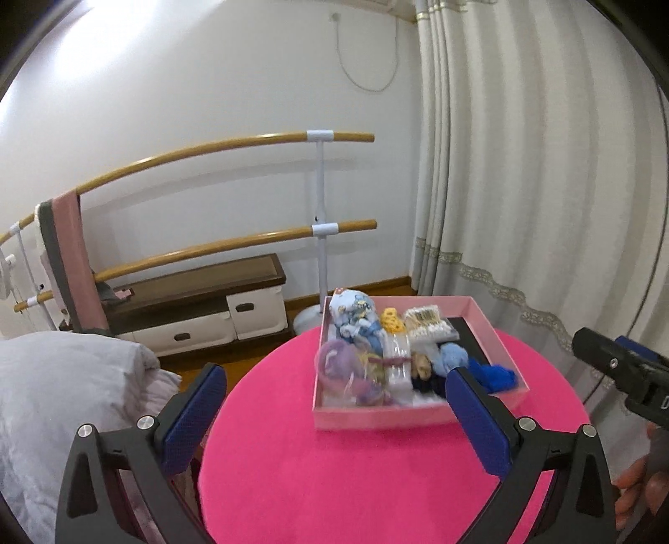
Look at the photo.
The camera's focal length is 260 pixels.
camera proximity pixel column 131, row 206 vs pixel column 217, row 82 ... pixel column 217, row 82
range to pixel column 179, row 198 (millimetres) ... 1181
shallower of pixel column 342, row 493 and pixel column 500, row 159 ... pixel column 342, row 493
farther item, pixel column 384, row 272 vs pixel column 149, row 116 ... pixel column 384, row 272
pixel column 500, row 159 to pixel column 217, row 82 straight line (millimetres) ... 1436
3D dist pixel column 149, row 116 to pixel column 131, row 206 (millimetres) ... 511
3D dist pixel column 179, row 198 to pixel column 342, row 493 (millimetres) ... 1474
